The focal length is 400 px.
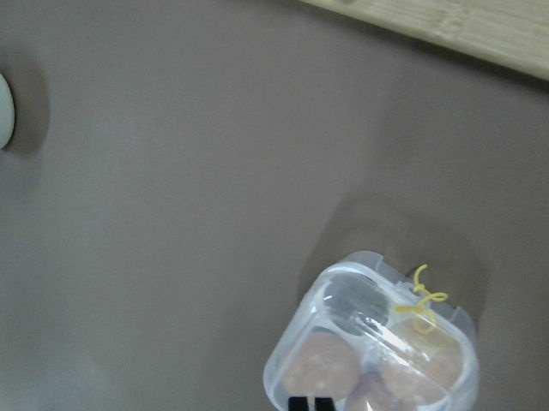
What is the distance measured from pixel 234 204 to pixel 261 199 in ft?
0.084

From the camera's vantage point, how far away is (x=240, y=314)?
13.09 inches

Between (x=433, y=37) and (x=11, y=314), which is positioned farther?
(x=11, y=314)

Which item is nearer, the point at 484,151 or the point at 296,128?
the point at 484,151

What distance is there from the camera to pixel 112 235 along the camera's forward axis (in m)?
0.397

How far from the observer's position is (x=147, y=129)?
346 millimetres

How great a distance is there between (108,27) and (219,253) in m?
0.220

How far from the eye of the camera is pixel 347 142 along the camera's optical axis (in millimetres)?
259

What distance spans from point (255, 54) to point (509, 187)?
0.184 metres

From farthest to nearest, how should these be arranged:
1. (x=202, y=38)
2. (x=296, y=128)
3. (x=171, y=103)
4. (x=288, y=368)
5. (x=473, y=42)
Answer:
(x=171, y=103) → (x=202, y=38) → (x=296, y=128) → (x=288, y=368) → (x=473, y=42)

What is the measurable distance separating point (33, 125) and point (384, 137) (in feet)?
1.249

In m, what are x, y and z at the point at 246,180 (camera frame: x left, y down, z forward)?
(0.022, -0.018, 0.305)

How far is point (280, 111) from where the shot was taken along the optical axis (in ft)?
0.916

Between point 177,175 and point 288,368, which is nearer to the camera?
point 288,368

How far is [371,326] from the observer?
9.64 inches

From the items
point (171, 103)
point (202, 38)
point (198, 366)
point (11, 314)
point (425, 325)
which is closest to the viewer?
point (425, 325)

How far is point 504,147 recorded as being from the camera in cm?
21.6

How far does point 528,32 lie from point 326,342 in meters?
0.198

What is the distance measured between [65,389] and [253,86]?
45.8cm

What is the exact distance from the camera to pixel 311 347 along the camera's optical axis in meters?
0.243

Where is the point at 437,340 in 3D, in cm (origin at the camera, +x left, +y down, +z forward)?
(-8.7, 7.3, 21.3)

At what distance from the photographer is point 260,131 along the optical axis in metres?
0.290

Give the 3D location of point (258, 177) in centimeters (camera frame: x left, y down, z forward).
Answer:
(1.3, -2.0, 29.9)
